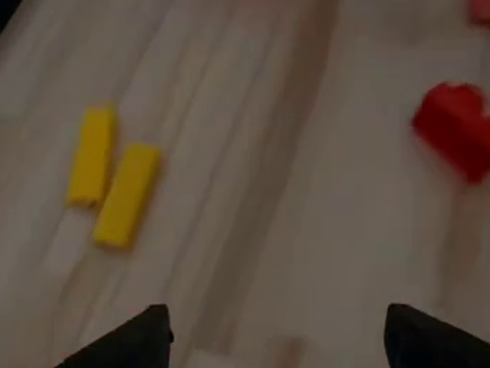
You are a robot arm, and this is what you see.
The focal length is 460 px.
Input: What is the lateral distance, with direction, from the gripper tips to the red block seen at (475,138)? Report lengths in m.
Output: 0.136 right
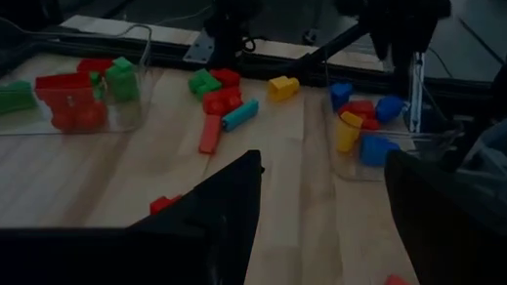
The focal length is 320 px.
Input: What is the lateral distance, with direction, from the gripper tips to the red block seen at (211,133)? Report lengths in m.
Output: 0.146 left
